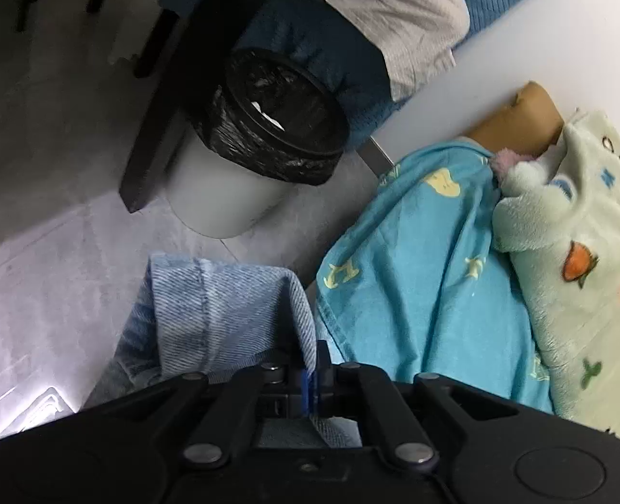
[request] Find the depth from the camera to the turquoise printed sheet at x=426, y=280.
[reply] Approx. 28.2 cm
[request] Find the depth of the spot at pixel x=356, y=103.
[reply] Approx. 53.5 cm
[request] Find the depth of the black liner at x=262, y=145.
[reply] Approx. 43.1 cm
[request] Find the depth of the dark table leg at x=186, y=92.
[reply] Approx. 36.4 cm
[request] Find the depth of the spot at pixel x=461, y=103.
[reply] Approx. 81.1 cm
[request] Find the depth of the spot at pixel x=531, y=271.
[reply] Approx. 33.6 cm
